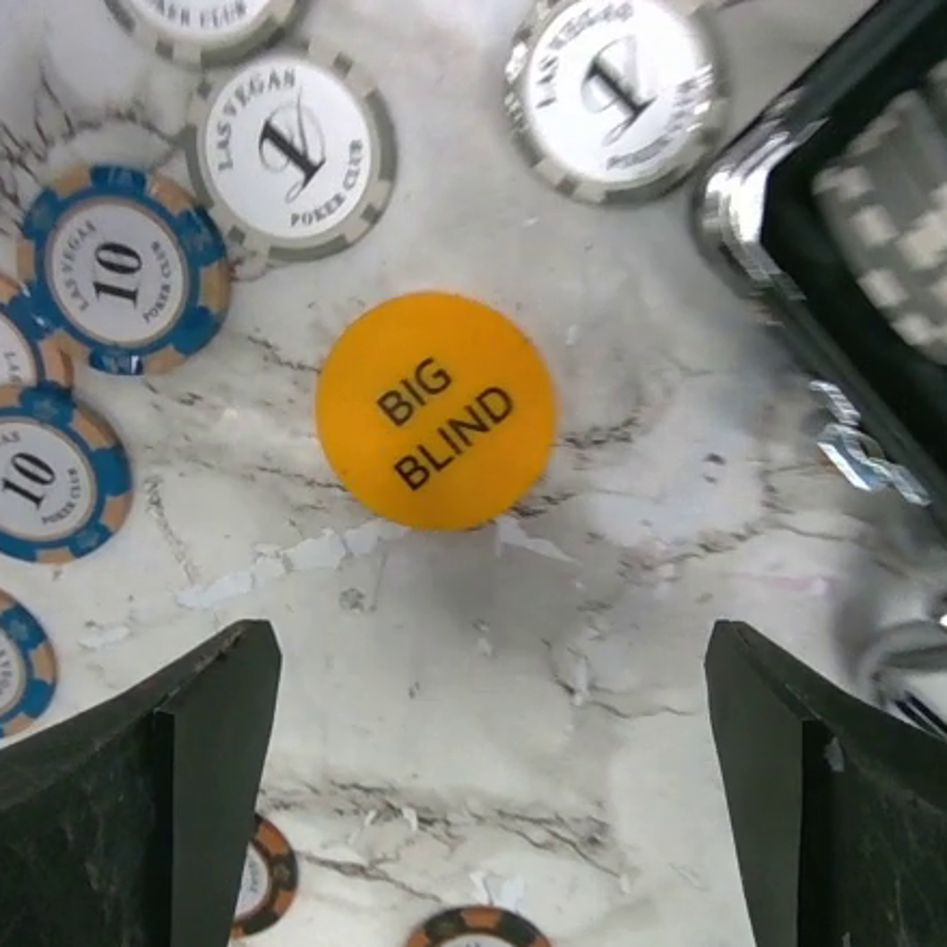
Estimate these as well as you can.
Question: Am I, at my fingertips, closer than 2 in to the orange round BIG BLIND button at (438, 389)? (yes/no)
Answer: No.

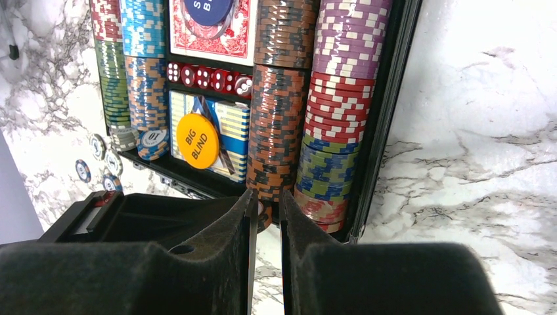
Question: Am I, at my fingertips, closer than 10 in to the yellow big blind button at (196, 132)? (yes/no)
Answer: Yes.

